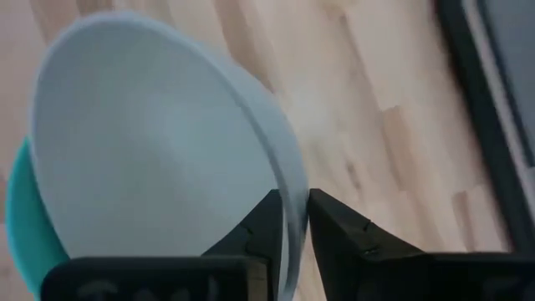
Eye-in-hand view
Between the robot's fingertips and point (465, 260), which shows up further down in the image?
Point (465, 260)
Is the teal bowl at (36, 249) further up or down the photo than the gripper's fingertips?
Down
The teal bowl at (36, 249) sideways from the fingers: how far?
Left by 0.16 metres
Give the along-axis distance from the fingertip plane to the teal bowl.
About 0.04 metres
